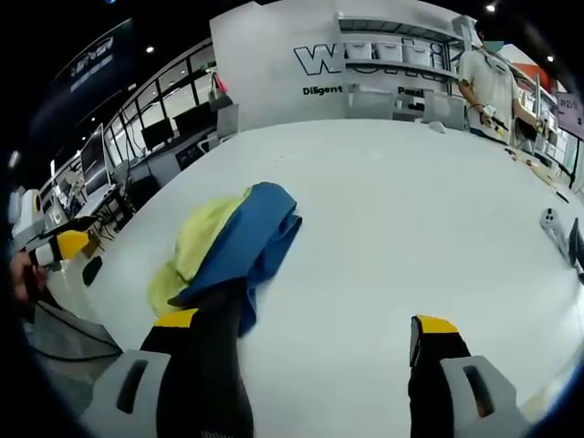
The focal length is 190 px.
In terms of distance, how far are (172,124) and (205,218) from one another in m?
4.515

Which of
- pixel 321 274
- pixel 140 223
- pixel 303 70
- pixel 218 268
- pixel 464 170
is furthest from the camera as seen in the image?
pixel 303 70

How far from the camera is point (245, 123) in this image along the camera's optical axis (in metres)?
2.523

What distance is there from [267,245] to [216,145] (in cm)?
234.2

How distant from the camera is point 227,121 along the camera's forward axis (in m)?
1.905

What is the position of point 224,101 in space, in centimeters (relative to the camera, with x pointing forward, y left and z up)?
(202.3, 107.0, 170.7)

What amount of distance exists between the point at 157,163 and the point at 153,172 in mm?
178

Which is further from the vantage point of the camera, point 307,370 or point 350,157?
point 350,157

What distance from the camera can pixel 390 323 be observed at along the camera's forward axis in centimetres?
16.1

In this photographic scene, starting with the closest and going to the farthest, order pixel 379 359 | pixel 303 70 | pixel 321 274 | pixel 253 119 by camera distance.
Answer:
pixel 379 359, pixel 321 274, pixel 303 70, pixel 253 119

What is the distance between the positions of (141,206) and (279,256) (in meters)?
2.816

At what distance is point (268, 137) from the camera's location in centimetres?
79.4

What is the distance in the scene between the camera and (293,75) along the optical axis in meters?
2.004

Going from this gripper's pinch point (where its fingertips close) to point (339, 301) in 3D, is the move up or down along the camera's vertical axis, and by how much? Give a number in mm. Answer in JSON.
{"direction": "down", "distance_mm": 22}

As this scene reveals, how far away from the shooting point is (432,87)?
5.432 feet

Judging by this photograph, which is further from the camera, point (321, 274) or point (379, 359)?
point (321, 274)

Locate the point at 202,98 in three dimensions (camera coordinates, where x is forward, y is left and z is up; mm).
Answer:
(2716, 1964, 2528)

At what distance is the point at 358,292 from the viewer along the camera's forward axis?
0.195 m

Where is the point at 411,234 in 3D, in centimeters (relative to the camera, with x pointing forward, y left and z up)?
(24.3, -15.4, -0.9)

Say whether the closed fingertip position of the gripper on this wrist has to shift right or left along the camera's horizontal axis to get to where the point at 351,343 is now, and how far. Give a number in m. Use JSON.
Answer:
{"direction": "right", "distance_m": 0.034}

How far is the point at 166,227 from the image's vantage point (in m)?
0.363

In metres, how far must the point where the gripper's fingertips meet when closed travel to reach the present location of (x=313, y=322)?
0.063

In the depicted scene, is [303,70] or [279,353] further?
[303,70]

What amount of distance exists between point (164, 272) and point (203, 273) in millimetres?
114

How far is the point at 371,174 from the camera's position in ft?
1.276

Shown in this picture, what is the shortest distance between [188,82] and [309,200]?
4.236 meters

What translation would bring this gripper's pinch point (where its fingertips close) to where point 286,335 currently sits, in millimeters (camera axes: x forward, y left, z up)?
(43, 29, -51)
